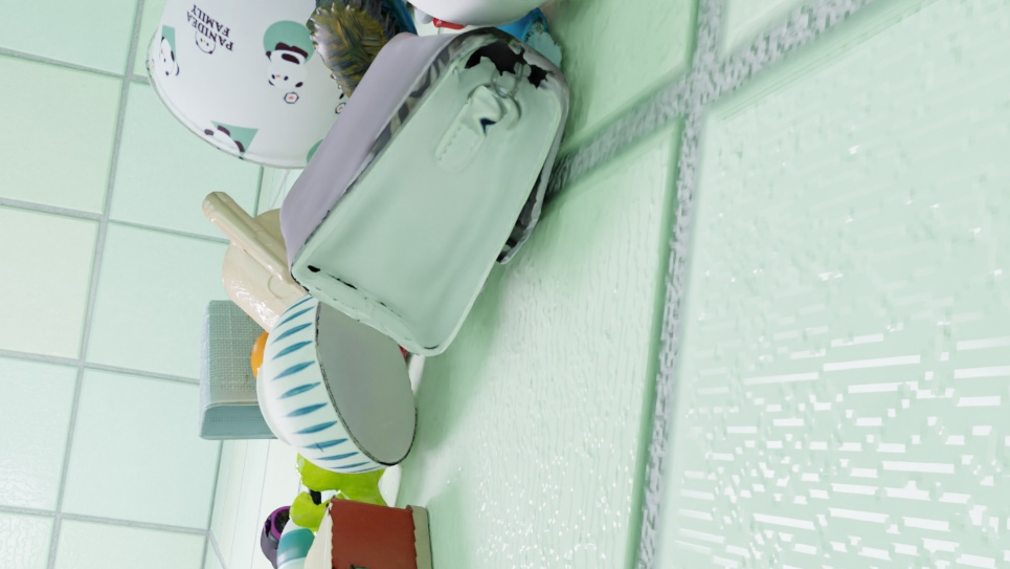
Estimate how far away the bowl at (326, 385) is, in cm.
59.1
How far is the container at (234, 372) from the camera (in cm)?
89.9
